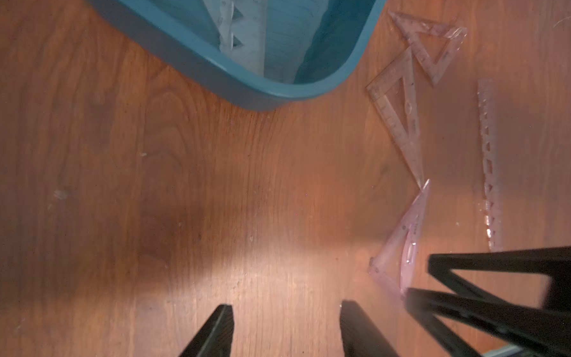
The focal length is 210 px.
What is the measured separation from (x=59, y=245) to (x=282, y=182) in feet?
0.452

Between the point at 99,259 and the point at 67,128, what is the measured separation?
0.240 feet

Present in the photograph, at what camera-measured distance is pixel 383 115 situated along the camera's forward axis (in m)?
0.204

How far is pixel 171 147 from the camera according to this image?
0.142 m

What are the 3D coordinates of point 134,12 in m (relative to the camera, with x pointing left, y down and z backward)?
(0.055, -0.056, -0.081)

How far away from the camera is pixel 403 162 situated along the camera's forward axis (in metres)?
0.213

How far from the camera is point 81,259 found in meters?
0.126

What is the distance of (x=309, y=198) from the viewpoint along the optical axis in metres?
0.178

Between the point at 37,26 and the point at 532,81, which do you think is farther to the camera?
the point at 532,81

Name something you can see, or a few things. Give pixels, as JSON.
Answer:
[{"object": "straight clear ruler", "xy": [489, 163]}]

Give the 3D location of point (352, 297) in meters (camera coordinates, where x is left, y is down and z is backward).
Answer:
(-0.062, 0.102, -0.193)

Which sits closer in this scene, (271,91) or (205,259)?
(271,91)

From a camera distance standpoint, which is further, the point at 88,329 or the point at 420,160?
the point at 420,160

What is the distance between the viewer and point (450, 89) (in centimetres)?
23.7

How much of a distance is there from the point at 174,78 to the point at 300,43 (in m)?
0.094

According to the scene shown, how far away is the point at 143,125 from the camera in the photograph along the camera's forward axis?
5.39 inches

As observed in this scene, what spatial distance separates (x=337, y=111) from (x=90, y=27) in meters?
0.170

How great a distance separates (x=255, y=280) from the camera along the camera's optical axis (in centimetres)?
16.2
